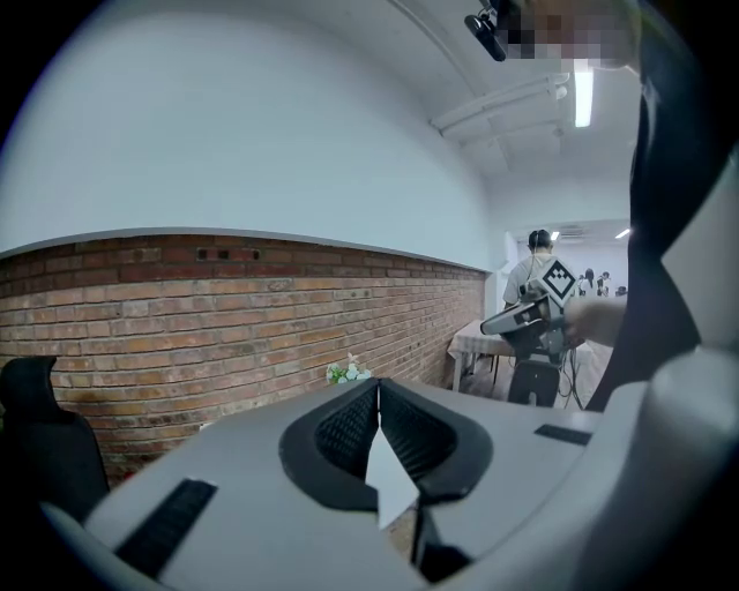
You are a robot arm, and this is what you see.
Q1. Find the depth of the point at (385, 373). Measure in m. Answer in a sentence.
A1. Its depth is about 1.055 m.

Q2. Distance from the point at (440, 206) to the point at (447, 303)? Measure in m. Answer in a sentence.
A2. I get 0.896 m.

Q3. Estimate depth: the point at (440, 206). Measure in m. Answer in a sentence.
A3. I'd estimate 1.250 m.

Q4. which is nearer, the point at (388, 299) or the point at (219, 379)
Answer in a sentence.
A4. I'd say the point at (219, 379).

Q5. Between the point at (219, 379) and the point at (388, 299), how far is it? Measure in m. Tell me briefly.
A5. 0.928 m or so.

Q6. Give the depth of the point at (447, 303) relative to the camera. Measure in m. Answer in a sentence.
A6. The depth is 1.623 m.

